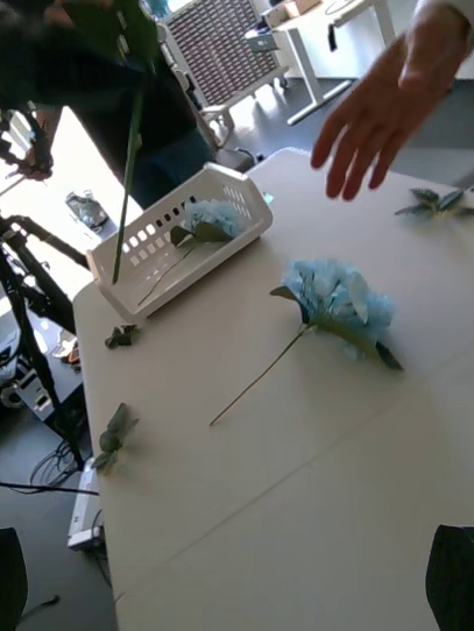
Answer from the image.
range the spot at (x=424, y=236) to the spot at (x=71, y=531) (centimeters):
156.2
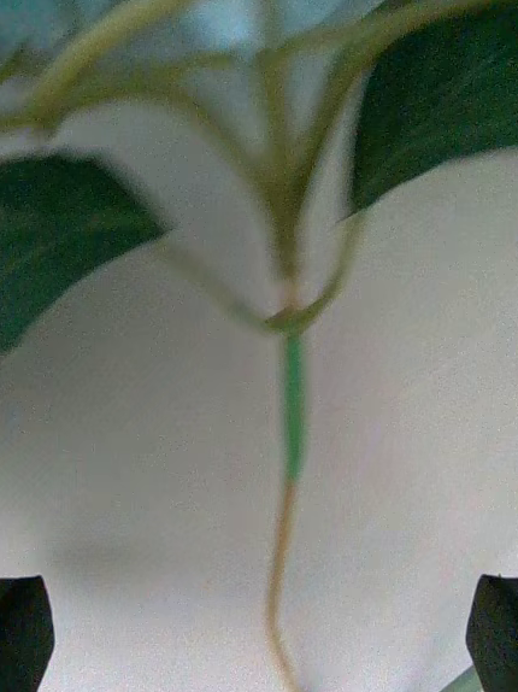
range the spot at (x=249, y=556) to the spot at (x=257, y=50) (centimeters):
11.0
